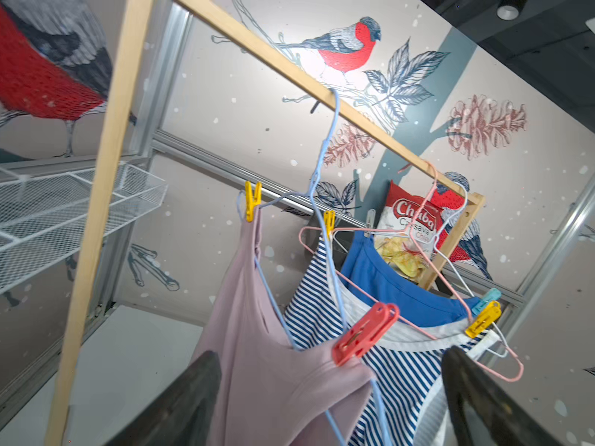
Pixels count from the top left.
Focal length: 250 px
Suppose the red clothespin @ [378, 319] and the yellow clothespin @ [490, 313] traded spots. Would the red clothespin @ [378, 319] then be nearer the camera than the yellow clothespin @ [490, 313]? No.
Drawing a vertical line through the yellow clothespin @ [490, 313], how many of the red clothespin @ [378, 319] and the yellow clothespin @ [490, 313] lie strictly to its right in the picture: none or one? None.
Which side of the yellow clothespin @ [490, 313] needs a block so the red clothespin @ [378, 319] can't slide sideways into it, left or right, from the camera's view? Left.
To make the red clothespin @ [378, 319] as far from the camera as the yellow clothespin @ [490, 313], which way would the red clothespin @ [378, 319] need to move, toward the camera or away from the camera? Away from the camera.
